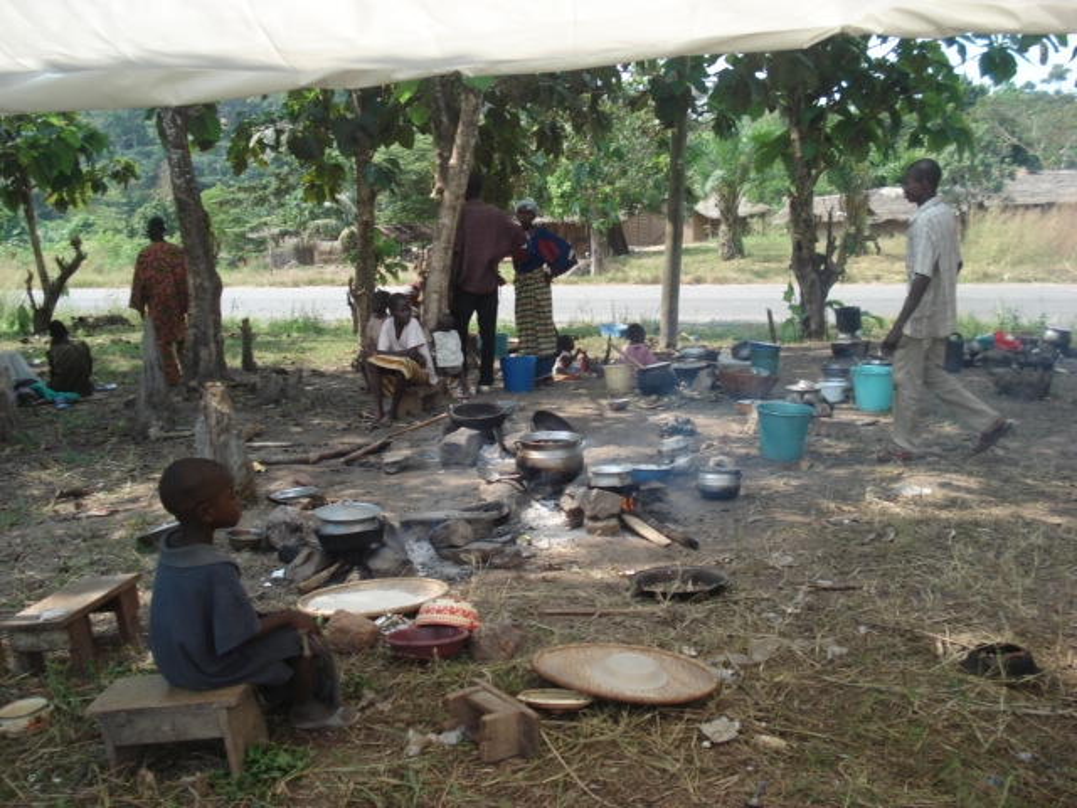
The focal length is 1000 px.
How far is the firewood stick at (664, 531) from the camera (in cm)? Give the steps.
Edge pixels: (630, 515), (699, 547)
True size ≈ 42.0 cm
Apparent size = √((699 - 630)² + (547 - 515)²) = 76 px
Depth = focal length × true size / apparent size = 1000 × 42.0 / 76 = 552.6 cm
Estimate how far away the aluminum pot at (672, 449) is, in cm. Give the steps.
Edge pixels: (657, 449), (691, 449)
True size ≈ 23.3 cm
Apparent size = 691 - 657 = 34 px
Depth = focal length × true size / apparent size = 1000 × 23.3 / 34 = 685.3 cm
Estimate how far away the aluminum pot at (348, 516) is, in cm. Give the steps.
Edge pixels: (315, 523), (382, 512)
True size ≈ 34.7 cm
Apparent size = √((382 - 315)² + (523 - 512)²) = 68 px
Depth = focal length × true size / apparent size = 1000 × 34.7 / 68 = 510.3 cm
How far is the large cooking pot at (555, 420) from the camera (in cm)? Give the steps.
Edge pixels: (531, 426), (574, 427)
True size ≈ 30.9 cm
Apparent size = √((574 - 531)² + (427 - 426)²) = 43 px
Depth = focal length × true size / apparent size = 1000 × 30.9 / 43 = 718.6 cm
